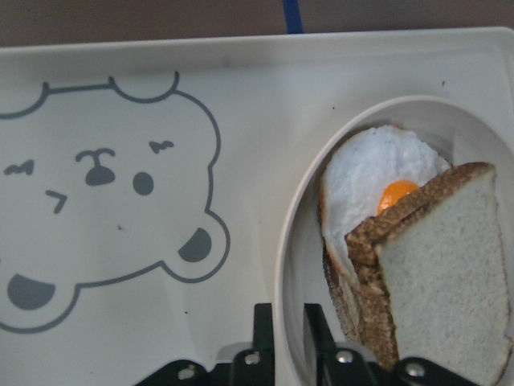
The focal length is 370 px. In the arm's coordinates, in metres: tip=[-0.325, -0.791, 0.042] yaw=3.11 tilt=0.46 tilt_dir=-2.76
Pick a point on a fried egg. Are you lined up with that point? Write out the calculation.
Fried egg: pixel (382, 164)
Going straight down, the gripper lands at: (254, 309)
Offset right in the image: about 0.060 m
Offset up in the image: about 0.074 m
Image right, in the arm's axes = (cos(yaw), sin(yaw)) = (cos(3.11), sin(3.11)) = (-1.000, 0.032)
Image up, in the arm's axes = (-sin(yaw), cos(yaw)) = (-0.032, -1.000)
Move = offset right * image right + offset up * image up = 0.060 * (-1.000, 0.032) + 0.074 * (-0.032, -1.000) = (-0.062, -0.072) m
New position = tip + move = (-0.325, -0.791) + (-0.062, -0.072) = (-0.387, -0.863) m
Length of the move = sqrt((-0.062)^2 + (-0.072)^2) = 0.095 m
Lined up (within 0.02 m)? 0.095 >= 0.02, so no
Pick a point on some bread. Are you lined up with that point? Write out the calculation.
Bread: pixel (429, 297)
Going straight down, the gripper lands at: (254, 309)
Offset right in the image: about 0.072 m
Offset up in the image: about 0.007 m
Image right, in the arm's axes = (cos(yaw), sin(yaw)) = (cos(3.11), sin(3.11)) = (-1.000, 0.032)
Image up, in the arm's axes = (-sin(yaw), cos(yaw)) = (-0.032, -1.000)
Move = offset right * image right + offset up * image up = 0.072 * (-1.000, 0.032) + 0.007 * (-0.032, -1.000) = (-0.072, -0.005) m
New position = tip + move = (-0.325, -0.791) + (-0.072, -0.005) = (-0.397, -0.796) m
Length of the move = sqrt((-0.072)^2 + (-0.005)^2) = 0.072 m
Lined up (within 0.02 m)? 0.072 >= 0.02, so no
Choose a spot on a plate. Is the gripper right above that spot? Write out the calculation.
Plate: pixel (463, 138)
Going straight down, the gripper lands at: (254, 309)
Offset right in the image: about 0.143 m
Offset up in the image: about 0.097 m
Image right, in the arm's axes = (cos(yaw), sin(yaw)) = (cos(3.11), sin(3.11)) = (-1.000, 0.032)
Image up, in the arm's axes = (-sin(yaw), cos(yaw)) = (-0.032, -1.000)
Move = offset right * image right + offset up * image up = 0.143 * (-1.000, 0.032) + 0.097 * (-0.032, -1.000) = (-0.146, -0.092) m
New position = tip + move = (-0.325, -0.791) + (-0.146, -0.092) = (-0.471, -0.883) m
Length of the move = sqrt((-0.146)^2 + (-0.092)^2) = 0.173 m
Lined up (within 0.02 m)? 0.173 >= 0.02, so no
